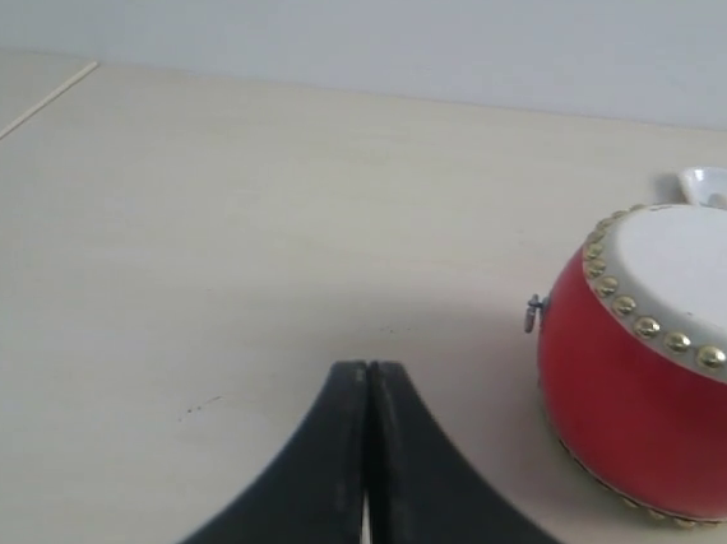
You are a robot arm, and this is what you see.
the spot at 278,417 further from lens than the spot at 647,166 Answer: No.
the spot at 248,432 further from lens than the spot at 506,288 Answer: No.
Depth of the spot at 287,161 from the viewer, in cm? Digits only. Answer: 53.7
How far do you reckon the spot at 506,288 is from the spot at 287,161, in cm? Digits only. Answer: 22.8
